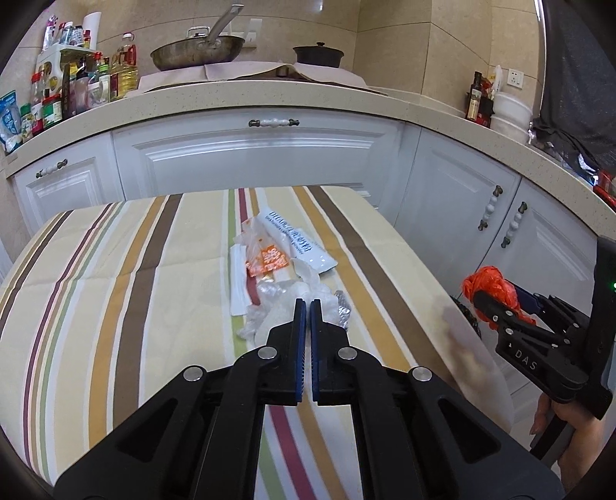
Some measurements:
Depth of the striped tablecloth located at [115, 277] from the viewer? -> 0.233 m
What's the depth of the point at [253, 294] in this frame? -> 0.247 m
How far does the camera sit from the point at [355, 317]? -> 0.235 m
